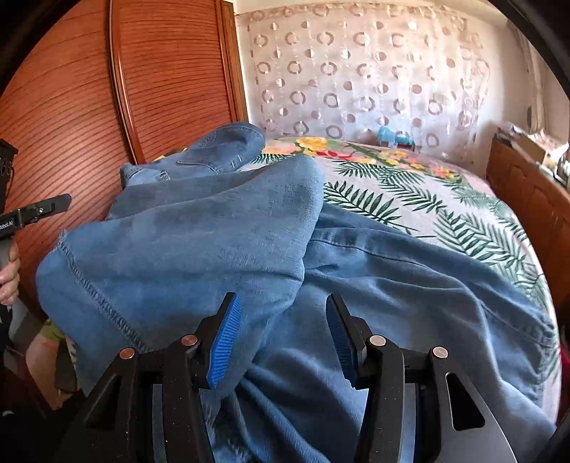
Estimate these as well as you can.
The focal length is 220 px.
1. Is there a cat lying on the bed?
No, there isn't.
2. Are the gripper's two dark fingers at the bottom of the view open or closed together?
The two fingers are open, with a gap between them.
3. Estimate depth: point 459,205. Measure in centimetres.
27.4 cm.
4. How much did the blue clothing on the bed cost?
The photo can't show what the clothing cost.
